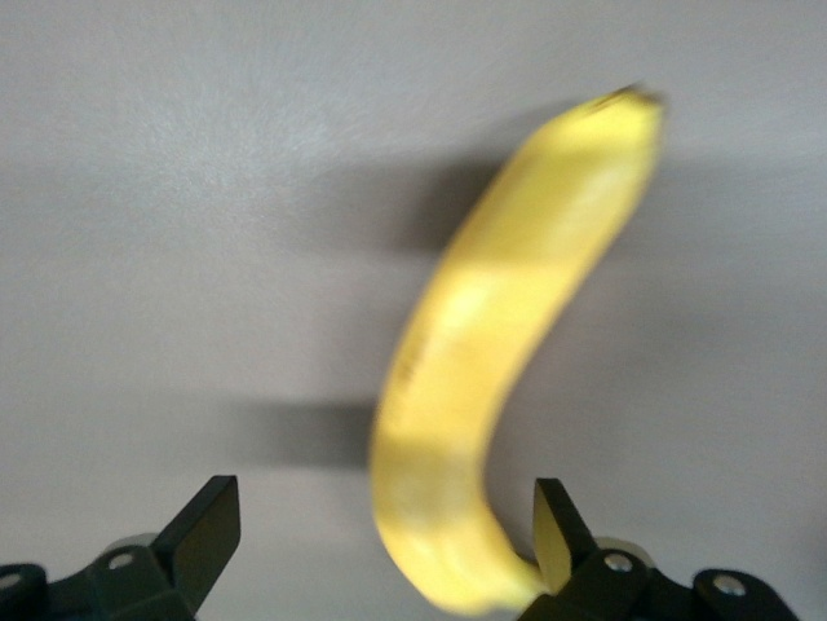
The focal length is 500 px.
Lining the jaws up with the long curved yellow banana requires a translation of 4.9 centimetres to the right and 9.5 centimetres up.
